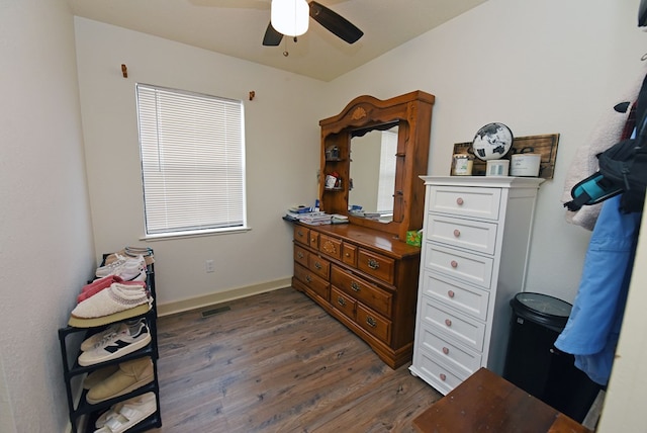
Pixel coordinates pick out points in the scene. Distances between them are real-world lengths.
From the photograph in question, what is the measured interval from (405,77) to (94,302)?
2.78 metres

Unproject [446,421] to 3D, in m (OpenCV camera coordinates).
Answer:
(0.39, 0.65, 0.82)

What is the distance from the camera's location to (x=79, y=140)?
6.63 ft

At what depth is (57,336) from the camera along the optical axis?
1291 mm

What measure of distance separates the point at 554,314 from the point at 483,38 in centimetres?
183

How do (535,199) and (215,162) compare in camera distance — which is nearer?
(535,199)

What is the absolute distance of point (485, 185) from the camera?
142 centimetres

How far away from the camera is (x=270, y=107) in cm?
297

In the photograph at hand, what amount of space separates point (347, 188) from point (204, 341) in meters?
2.09

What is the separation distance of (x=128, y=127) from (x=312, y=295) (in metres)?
2.41

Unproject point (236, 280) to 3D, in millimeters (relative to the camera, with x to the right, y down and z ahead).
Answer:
(-1011, 742, 2984)

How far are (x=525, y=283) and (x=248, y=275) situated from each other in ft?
8.58

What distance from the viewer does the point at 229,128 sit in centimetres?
280

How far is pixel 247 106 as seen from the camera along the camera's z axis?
283 centimetres

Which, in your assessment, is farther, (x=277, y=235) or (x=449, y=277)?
(x=277, y=235)

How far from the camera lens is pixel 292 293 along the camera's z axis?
314 cm

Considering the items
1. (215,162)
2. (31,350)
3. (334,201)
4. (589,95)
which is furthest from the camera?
(334,201)

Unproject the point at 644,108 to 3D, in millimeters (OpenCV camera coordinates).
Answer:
(831, -279, 668)

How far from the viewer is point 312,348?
2141mm

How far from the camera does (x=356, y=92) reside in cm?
291

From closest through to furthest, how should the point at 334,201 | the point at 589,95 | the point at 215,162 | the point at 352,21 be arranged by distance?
the point at 589,95
the point at 352,21
the point at 215,162
the point at 334,201

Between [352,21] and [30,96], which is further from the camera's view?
[352,21]

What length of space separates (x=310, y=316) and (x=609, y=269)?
2.32 m
